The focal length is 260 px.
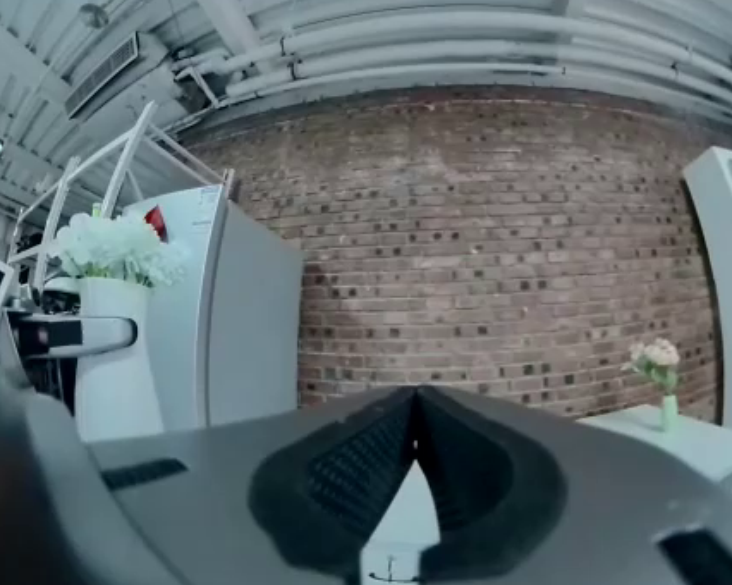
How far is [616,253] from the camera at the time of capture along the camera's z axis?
33.41 inches

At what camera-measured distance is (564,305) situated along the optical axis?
904 mm

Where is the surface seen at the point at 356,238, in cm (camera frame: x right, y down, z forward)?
(-4.7, -24.8, 118.7)

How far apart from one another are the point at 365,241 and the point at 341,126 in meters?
0.737

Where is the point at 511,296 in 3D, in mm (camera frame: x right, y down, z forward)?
(599, 32, 974)

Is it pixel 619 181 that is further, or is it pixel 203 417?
pixel 619 181

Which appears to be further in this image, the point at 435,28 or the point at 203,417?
the point at 435,28

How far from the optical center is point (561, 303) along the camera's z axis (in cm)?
90.9

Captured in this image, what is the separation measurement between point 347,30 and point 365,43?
13.9 centimetres

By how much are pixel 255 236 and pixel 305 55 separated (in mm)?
1145

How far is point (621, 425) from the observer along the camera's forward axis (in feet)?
2.074

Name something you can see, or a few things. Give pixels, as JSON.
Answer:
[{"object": "point", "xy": [420, 405]}, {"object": "held flowers", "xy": [107, 250]}]

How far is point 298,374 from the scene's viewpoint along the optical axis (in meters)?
1.176

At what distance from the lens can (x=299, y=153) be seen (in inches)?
53.10

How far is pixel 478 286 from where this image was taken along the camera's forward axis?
3.335 feet

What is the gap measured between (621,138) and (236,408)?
2.188m

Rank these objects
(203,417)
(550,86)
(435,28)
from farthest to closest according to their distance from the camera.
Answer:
1. (550,86)
2. (435,28)
3. (203,417)

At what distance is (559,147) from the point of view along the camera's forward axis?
0.975 m
